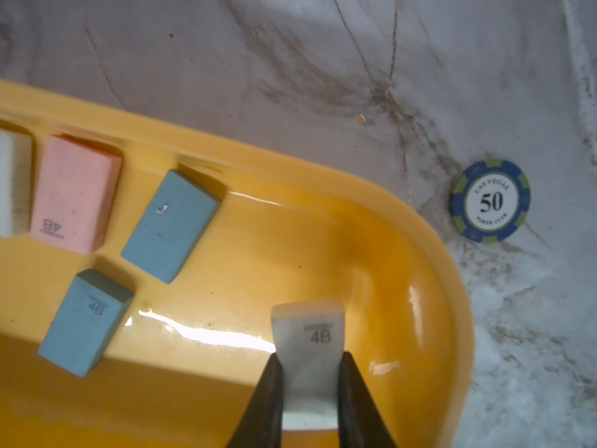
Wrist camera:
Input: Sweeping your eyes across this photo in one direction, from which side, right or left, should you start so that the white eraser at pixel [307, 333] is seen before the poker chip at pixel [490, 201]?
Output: left
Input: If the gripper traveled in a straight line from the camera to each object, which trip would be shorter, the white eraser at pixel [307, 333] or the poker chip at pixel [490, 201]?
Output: the white eraser
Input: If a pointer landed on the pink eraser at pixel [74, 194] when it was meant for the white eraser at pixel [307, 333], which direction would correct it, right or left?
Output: right
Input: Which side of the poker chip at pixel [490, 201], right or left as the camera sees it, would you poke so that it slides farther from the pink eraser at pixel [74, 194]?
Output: left
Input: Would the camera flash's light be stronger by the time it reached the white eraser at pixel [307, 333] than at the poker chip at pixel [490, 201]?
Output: yes
